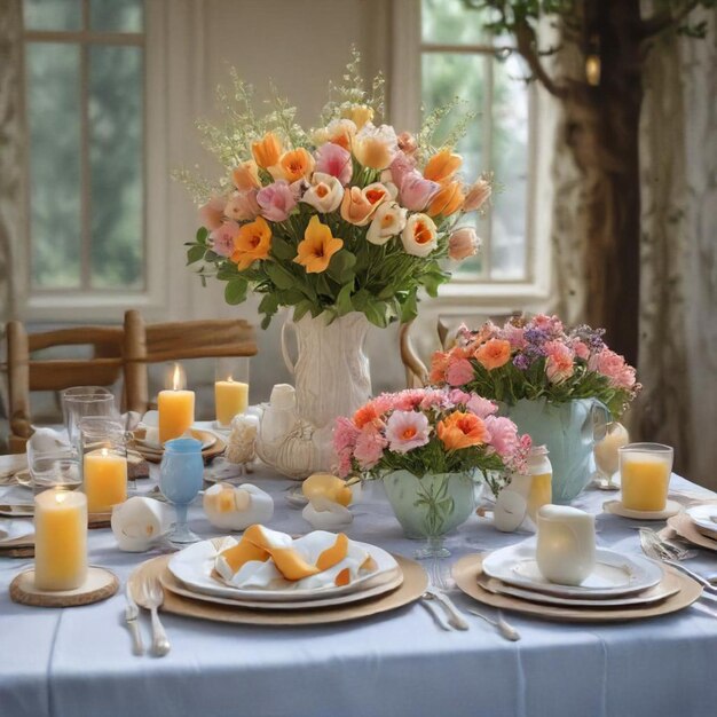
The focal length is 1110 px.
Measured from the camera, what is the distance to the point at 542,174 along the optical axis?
3.78 metres

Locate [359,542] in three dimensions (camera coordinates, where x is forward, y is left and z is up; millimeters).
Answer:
(1332, -1, -221)

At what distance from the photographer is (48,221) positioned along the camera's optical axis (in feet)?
11.7

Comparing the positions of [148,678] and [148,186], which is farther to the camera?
[148,186]

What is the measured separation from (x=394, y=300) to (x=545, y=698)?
774mm

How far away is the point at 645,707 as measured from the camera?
3.62ft

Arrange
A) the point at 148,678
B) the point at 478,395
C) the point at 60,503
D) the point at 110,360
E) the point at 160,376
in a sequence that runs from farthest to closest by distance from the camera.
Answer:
the point at 160,376
the point at 110,360
the point at 478,395
the point at 60,503
the point at 148,678

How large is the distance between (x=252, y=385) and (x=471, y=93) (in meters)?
1.24

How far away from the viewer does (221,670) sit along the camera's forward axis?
40.2 inches

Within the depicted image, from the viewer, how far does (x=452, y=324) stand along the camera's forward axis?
11.7ft

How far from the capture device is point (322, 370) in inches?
68.6

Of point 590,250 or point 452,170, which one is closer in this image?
point 452,170

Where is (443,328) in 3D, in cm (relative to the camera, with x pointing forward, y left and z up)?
(281, -22, 8)

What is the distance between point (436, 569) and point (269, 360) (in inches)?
87.8

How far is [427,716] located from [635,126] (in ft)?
9.60

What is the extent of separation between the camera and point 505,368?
63.6 inches

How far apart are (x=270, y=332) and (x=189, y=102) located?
0.76 meters

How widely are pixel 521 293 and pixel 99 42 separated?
1.60 meters

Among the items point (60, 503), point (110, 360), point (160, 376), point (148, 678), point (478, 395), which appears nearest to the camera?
point (148, 678)

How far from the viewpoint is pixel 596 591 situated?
1175 mm

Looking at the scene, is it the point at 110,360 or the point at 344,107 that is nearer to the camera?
the point at 344,107

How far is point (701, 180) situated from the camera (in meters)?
3.64

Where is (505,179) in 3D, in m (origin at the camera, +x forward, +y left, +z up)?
(3.82, -0.51, 0.62)
